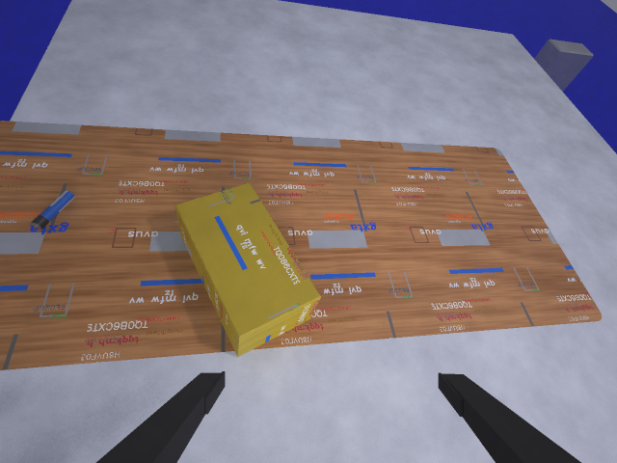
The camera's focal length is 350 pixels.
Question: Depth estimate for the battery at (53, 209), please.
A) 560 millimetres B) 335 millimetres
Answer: B)

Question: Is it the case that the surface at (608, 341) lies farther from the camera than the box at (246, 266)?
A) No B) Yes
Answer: B)

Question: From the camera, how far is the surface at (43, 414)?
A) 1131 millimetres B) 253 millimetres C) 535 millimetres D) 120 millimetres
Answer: B)

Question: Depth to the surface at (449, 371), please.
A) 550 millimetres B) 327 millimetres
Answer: B)

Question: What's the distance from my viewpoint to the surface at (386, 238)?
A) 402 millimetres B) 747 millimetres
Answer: A)

